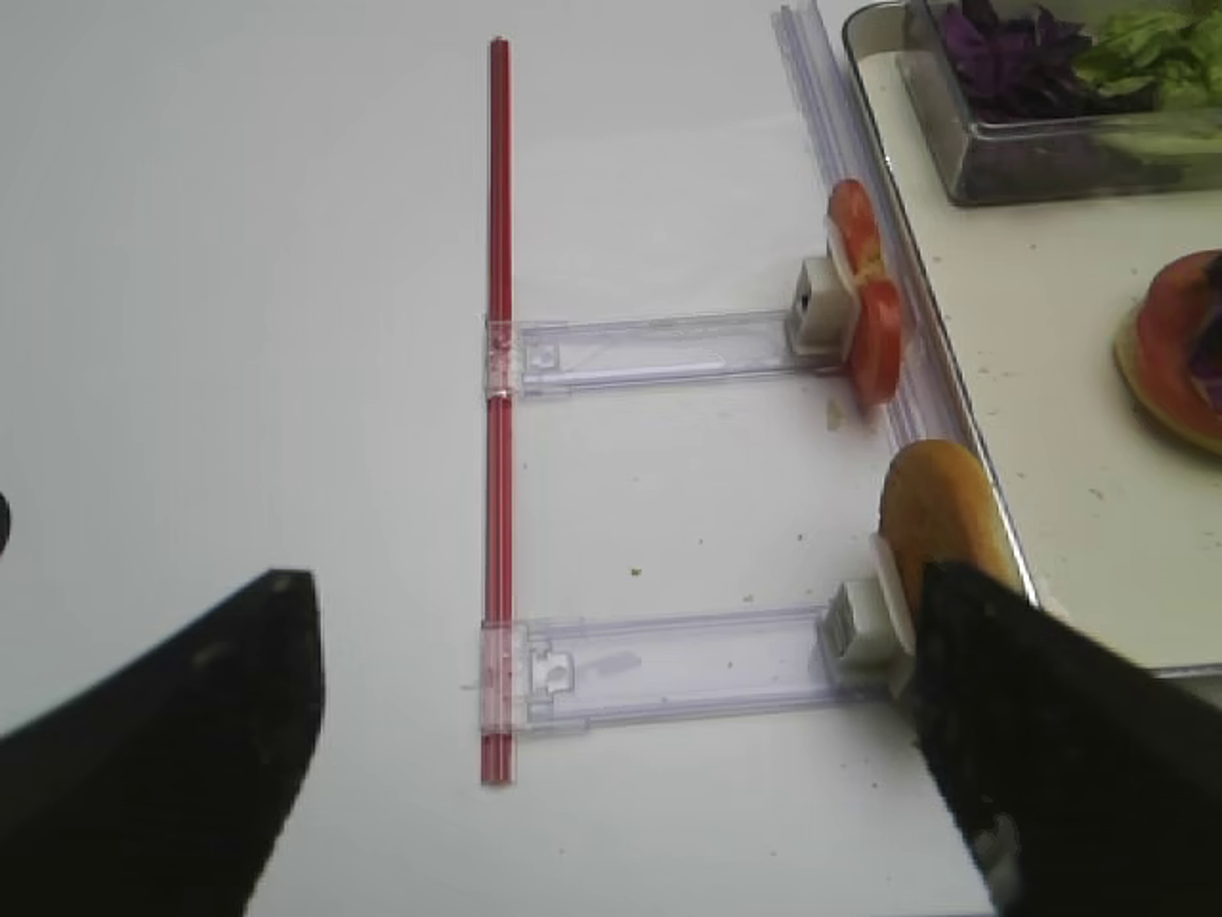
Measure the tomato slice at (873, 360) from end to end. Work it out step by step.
True size ≈ 4.9 cm
Edge pixels: (869, 408), (882, 279)
Size in the image = √((882 - 869)² + (408 - 279)²) = 130 px
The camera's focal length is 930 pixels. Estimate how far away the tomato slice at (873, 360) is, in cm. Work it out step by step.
Depth = focal length · true size / size in the image = 930 · 4.9 / 130 = 35.1 cm
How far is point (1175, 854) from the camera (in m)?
0.07
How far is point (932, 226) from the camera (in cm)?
44.1
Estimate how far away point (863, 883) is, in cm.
29.3
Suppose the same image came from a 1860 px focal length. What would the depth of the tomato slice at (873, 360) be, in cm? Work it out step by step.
Depth = focal length · true size / size in the image = 1860 · 4.9 / 130 = 70.1 cm
